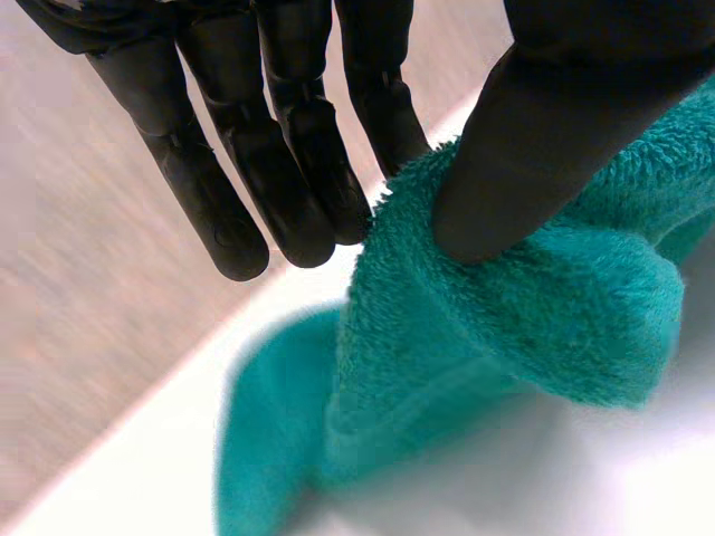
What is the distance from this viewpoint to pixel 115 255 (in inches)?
21.37

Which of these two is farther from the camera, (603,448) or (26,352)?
(26,352)

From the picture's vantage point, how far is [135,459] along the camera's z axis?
48.1cm

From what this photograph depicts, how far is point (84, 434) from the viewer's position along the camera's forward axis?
55.5cm

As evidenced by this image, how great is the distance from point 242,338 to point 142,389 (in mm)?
155

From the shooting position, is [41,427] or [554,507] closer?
[554,507]

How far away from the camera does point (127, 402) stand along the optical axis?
578 mm

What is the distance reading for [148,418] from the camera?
21.29 inches

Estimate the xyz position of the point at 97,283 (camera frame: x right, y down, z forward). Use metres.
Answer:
(-0.321, 0.014, 0.537)

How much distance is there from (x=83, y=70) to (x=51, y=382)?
0.366 meters

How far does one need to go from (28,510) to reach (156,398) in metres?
0.194

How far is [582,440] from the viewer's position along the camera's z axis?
22.4cm

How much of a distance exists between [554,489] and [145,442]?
0.452 meters

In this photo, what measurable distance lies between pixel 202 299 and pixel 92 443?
22.8 centimetres

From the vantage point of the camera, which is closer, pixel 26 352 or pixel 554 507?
pixel 554 507

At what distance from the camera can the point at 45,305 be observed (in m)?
0.509

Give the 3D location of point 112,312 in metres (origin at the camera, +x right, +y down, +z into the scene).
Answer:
(-0.312, 0.051, 0.552)

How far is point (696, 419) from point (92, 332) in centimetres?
59.7

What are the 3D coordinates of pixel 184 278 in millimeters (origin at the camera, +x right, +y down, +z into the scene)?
(-239, 10, 603)

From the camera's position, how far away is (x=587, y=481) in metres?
0.208

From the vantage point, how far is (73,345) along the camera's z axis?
0.533 meters
